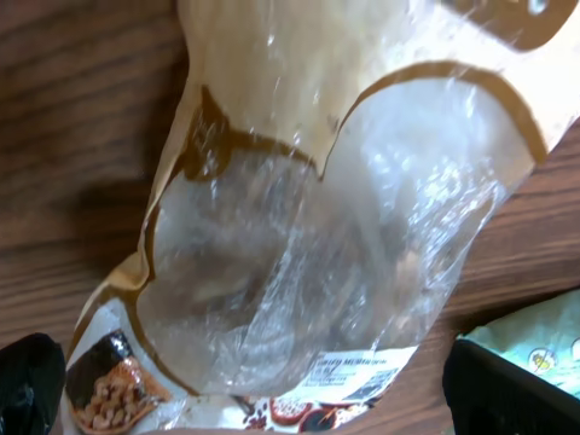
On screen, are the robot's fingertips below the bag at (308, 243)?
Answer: Yes
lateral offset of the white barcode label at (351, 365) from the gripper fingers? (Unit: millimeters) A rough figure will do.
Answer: Right 36 mm
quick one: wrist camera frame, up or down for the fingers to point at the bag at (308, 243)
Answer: Up
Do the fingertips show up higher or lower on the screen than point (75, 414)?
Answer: Higher
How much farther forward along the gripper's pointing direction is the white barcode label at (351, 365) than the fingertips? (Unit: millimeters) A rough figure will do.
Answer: 27 mm
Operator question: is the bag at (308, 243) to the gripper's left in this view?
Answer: No
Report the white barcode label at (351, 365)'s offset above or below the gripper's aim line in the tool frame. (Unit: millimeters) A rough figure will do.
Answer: Down 32 mm
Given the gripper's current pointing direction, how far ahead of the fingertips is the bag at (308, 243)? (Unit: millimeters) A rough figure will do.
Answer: 22 mm
